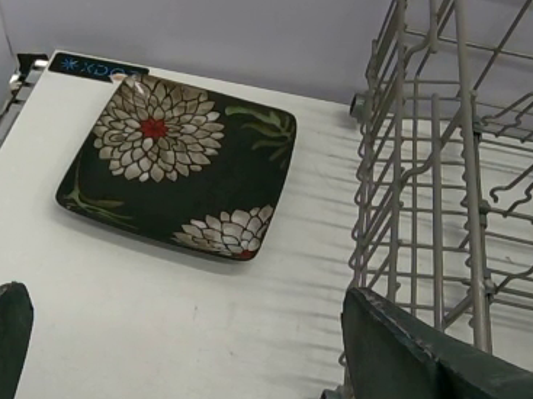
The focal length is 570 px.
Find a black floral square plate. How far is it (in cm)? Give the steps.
Location: (180, 164)
Endpoints: (87, 138), (280, 192)
Apparent size = sqrt((280 - 87)^2 + (192 - 138)^2) = 200 px
Physical size ≈ 19.4 cm
Depth = focal length * physical size / apparent size = 570 * 19.4 / 200 = 55.3 cm
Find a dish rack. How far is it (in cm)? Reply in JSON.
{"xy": [516, 225], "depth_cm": 54.7}
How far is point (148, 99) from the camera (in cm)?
59.7
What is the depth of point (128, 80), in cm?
60.0
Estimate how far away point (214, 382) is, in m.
0.449
